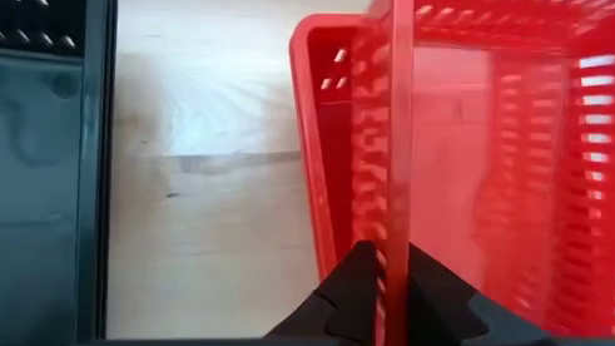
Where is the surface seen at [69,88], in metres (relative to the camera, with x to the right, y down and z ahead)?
(-0.095, -0.034, 0.172)

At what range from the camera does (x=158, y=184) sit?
181mm

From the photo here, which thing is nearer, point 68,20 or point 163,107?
point 68,20

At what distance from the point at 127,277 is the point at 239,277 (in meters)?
0.047

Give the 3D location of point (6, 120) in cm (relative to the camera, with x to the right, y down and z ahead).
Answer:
(-11.6, -2.0, 16.8)

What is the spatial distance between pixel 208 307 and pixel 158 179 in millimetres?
61

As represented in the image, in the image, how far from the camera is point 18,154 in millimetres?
168

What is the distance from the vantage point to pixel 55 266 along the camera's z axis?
168 millimetres

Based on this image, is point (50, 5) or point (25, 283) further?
point (25, 283)

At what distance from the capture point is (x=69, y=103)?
172 millimetres

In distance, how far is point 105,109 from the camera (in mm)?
125

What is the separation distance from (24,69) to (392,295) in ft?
0.550

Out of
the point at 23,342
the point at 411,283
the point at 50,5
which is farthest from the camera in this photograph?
the point at 23,342

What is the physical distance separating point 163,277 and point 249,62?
10.3cm

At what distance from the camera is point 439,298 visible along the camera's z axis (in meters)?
0.069

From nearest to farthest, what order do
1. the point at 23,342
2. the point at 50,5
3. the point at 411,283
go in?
the point at 411,283 → the point at 50,5 → the point at 23,342

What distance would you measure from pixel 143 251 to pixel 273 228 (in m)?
0.056

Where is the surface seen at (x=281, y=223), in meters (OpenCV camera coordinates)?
(-0.012, 0.024, 0.191)

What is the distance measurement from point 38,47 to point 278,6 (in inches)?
3.86

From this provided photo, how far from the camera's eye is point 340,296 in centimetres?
7.2

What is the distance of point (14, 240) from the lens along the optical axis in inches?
6.55

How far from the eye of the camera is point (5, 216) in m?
0.166

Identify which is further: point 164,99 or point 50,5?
point 164,99
